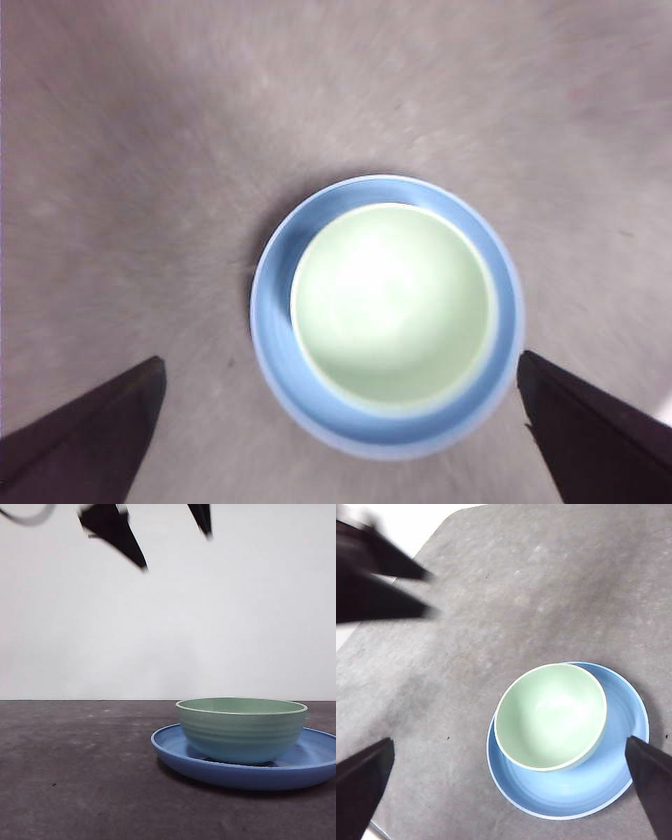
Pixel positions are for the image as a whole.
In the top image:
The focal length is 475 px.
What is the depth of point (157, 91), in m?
0.367
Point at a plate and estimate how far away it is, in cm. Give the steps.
Pixel: (275, 316)
Opposite edges: (376, 175), (396, 459)
Size in pixels = √((396 − 376)² + (459 − 175)²) = 285 px
True size ≈ 21.1 cm
Depth = focal length × true size ÷ size in pixels = 475 × 21.1 ÷ 285 = 35.2 cm
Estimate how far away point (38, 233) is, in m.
0.335
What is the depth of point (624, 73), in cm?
44.6
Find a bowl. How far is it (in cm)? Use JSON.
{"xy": [391, 305], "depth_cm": 36.2}
